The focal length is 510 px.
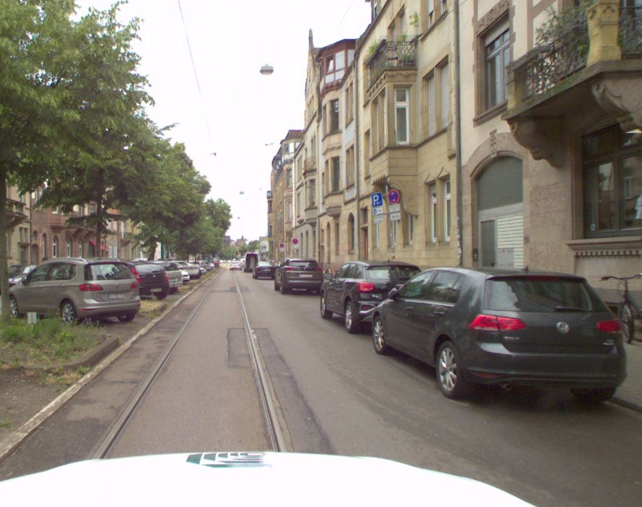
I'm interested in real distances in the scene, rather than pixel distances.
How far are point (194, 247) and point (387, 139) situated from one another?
3434cm

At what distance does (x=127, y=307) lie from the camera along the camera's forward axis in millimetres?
11226

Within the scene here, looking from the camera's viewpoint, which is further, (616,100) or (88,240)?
(88,240)

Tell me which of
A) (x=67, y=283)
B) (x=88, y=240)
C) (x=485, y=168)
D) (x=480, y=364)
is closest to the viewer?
(x=480, y=364)

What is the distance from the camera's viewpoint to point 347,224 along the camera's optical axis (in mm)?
30635

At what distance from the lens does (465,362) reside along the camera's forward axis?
5.79 m

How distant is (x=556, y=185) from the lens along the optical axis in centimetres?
1138

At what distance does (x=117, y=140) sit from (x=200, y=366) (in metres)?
4.83

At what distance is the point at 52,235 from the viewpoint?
40328 millimetres

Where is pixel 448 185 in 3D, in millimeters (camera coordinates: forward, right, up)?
(17630, 3840, 2131)

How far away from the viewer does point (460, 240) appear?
16070 mm

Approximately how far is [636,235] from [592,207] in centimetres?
191

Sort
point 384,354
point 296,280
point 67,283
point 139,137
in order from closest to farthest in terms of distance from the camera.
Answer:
point 384,354 → point 139,137 → point 67,283 → point 296,280

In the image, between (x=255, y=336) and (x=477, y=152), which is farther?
(x=477, y=152)

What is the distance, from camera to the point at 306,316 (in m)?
13.6

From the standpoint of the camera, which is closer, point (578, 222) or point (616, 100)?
point (616, 100)

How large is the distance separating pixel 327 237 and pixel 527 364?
102ft

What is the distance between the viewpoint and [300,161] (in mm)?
49430

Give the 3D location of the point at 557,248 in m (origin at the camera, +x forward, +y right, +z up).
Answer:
(11.37, 4.51, 0.09)

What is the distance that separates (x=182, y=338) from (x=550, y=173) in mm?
8118

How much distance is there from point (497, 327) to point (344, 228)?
2581 cm

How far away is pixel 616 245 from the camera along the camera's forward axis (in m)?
9.76

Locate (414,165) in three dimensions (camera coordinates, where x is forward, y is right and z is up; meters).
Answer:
(19.55, 3.10, 3.11)
